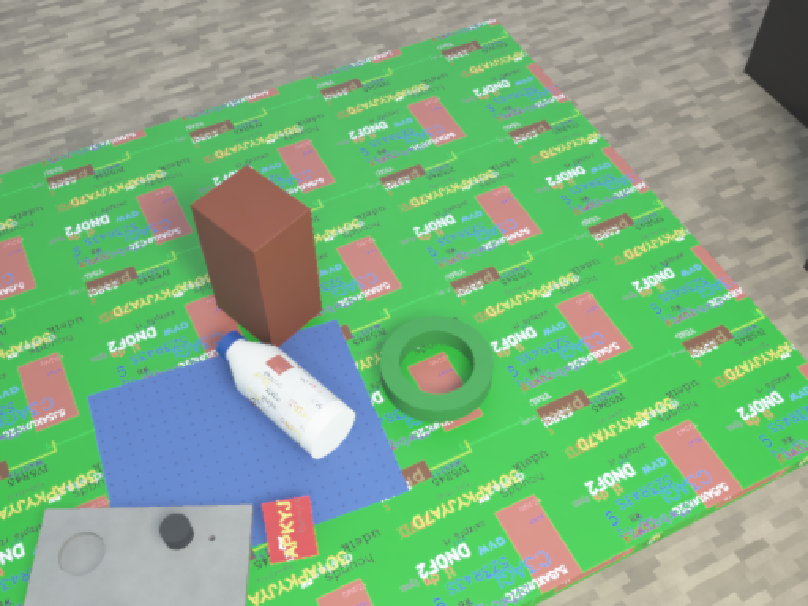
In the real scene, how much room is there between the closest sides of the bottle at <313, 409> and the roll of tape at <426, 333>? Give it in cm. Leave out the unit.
5
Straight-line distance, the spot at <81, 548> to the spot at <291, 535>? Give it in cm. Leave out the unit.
19
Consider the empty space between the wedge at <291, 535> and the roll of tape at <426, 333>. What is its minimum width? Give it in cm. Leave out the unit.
13
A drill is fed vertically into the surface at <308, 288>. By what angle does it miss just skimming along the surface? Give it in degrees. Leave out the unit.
0
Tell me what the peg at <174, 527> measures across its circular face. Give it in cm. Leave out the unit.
3
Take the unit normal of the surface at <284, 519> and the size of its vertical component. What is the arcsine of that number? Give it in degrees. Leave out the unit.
61
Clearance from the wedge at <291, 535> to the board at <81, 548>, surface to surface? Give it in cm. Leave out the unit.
1
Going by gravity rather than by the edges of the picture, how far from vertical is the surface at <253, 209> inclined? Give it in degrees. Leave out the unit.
90
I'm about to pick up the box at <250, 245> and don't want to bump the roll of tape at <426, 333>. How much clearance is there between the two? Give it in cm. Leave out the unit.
9
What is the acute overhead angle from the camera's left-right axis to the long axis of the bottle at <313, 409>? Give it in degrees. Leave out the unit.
43
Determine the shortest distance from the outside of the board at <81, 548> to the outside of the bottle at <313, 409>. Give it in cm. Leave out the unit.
7
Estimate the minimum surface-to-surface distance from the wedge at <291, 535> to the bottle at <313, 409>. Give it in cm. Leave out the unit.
4
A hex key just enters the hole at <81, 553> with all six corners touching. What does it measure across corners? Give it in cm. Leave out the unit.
4
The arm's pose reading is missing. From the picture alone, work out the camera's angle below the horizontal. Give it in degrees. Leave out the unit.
53
